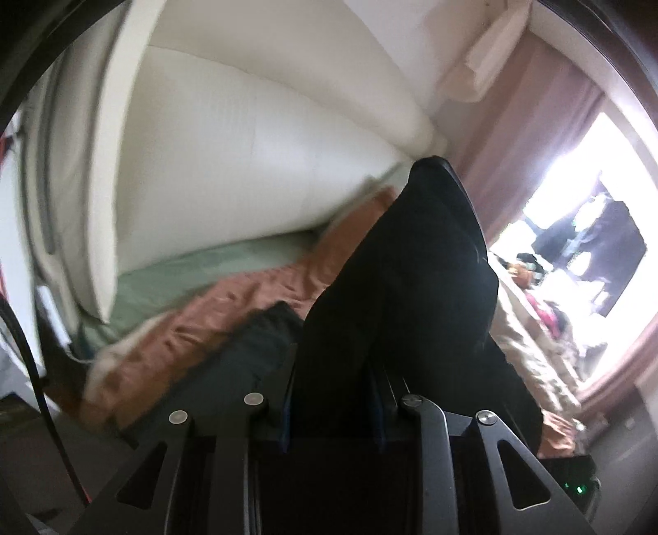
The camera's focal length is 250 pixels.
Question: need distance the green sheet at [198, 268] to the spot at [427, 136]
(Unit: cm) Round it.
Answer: My estimate is 136 cm.

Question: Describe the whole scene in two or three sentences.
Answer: A gripper holds up a black, cushion-like item in front of a bed with a cream padded headboard. Shiny copper-coloured fabric and green bedding lie on the bed behind it. To the right, a bright window with pinkish curtains has dark clothing hanging in front of it.

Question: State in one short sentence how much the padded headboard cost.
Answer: The photo can't tell me what the headboard cost.

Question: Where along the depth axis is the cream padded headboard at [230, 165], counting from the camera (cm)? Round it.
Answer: Close to 40 cm.

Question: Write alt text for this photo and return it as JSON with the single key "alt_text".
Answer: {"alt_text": "Wrist-camera view of a black gripper with a dark fabric item in front of a bed with a cream headboard, copper and green bedding, and a bright curtained window."}

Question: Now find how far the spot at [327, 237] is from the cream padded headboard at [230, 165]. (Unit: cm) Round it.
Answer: About 44 cm.

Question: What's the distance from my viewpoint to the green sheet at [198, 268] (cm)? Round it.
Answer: Estimated at 50 cm.

